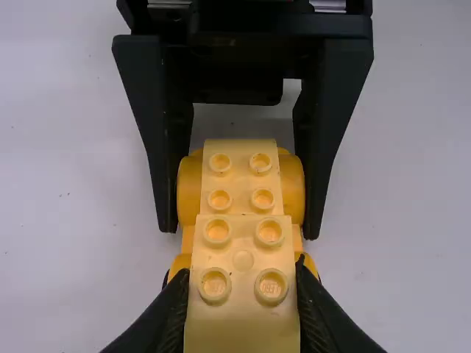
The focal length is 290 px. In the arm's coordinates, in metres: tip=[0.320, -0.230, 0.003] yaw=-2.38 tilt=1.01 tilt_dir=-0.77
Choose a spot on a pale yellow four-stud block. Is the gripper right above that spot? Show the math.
Pale yellow four-stud block: pixel (243, 324)
Going straight down, the gripper lands at: (243, 283)
Gap right in the picture ≈ 0.000 m
Gap up in the picture ≈ -0.013 m
Picture right, in the arm's axes = (cos(yaw), sin(yaw)) = (cos(-2.38), sin(-2.38)) = (-0.724, -0.690)
Picture up, in the arm's axes = (-sin(yaw), cos(yaw)) = (0.690, -0.724)
Move = gap right × picture right + gap up × picture up = 0.000 × (-0.724, -0.690) + (-0.013) × (0.690, -0.724) = (-0.009, 0.009) m
Target = tip + move = (0.320, -0.230) + (-0.009, 0.009) = (0.311, -0.221) m
Distance to move = √((-0.009)² + 0.009²) = 0.013 m
Lined up (within 0.02 m)? 0.013 < 0.02, so yes
